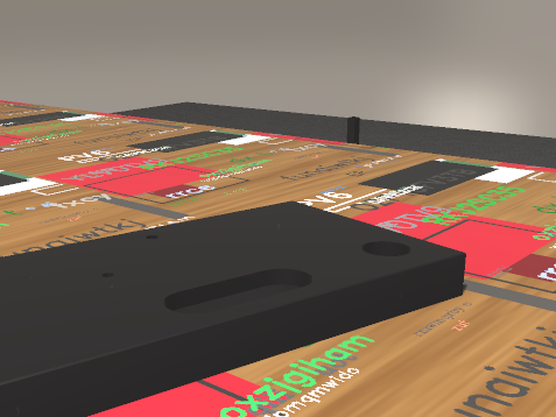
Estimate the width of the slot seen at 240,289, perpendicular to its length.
2.0 centimeters.
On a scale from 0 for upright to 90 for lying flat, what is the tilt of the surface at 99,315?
90°.
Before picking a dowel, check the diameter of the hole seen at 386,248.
1.8 centimeters.
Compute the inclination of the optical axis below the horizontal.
15°.
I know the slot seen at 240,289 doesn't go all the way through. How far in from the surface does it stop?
0.6 centimeters.
